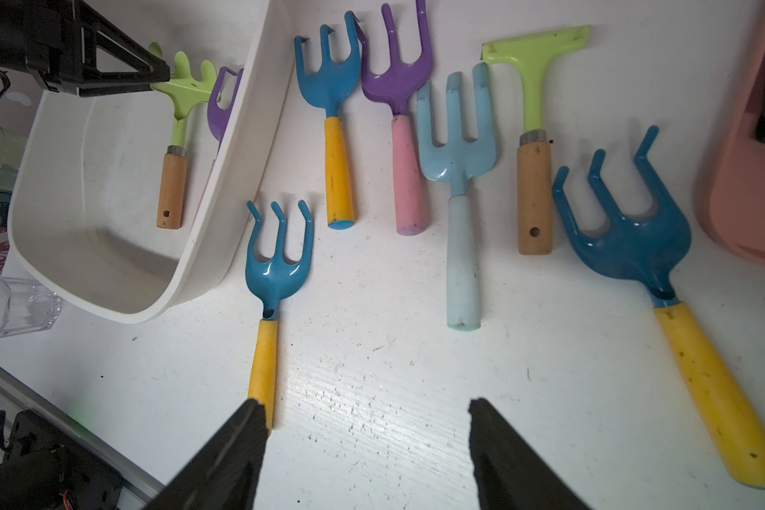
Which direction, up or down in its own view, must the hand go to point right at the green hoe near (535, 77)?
up
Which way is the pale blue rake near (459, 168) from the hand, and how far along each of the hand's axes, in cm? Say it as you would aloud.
eight centimetres right; three centimetres up; nineteen centimetres forward
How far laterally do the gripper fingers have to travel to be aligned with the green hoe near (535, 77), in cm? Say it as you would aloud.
thirteen centimetres right
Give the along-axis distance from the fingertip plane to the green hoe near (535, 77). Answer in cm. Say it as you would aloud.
twenty centimetres
